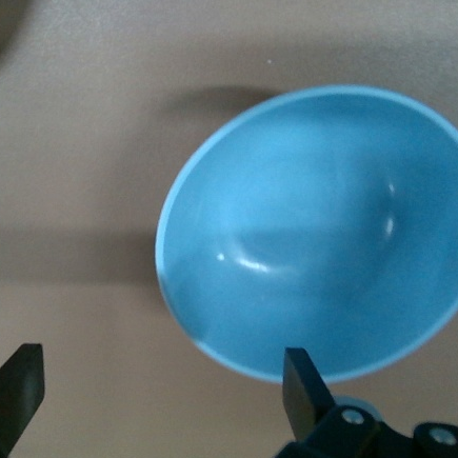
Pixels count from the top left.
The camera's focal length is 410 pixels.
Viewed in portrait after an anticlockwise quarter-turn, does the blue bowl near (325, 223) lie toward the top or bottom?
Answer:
top
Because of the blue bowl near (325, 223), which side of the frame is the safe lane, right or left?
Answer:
left
